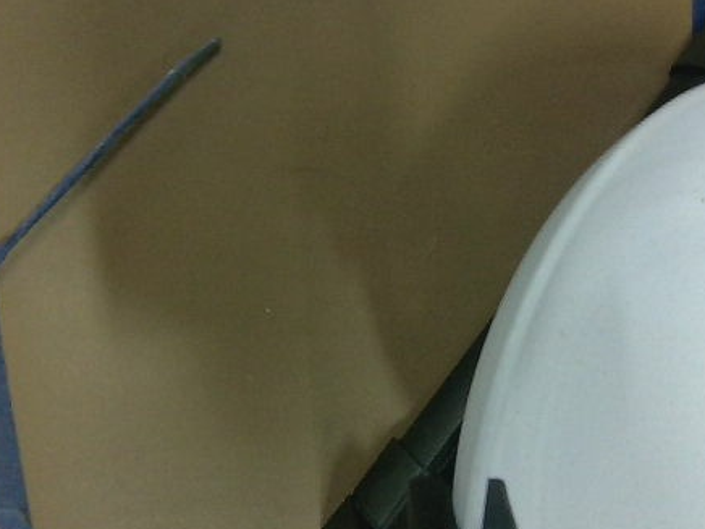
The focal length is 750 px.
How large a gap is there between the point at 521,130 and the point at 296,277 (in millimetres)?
89

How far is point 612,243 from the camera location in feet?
0.628

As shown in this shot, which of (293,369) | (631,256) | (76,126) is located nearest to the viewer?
(631,256)

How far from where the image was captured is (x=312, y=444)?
0.245m

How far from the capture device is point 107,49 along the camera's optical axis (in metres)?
0.216

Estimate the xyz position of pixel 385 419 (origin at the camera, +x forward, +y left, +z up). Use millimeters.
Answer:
(247, -11, -51)

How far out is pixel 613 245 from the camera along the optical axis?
0.630 ft

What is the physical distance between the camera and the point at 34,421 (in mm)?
227

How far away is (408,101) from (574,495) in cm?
12.8

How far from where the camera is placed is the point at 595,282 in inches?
7.59

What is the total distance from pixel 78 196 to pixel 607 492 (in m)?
0.169

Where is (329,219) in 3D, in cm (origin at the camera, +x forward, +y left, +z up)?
(23.6, 0.7, 1.4)

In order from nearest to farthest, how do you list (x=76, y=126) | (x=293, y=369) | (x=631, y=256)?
(x=631, y=256) < (x=76, y=126) < (x=293, y=369)

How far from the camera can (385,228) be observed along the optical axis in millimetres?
242

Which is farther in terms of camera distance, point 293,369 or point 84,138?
point 293,369

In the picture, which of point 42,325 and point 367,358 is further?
point 367,358

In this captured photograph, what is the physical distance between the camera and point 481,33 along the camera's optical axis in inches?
9.36

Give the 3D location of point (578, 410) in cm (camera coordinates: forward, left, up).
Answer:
(19.4, -5.9, -3.8)

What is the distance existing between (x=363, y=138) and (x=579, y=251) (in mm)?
82

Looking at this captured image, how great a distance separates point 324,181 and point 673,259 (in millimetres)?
105

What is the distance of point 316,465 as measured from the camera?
24.7 cm

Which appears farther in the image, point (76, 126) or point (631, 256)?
point (76, 126)

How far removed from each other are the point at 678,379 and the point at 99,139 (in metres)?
0.178
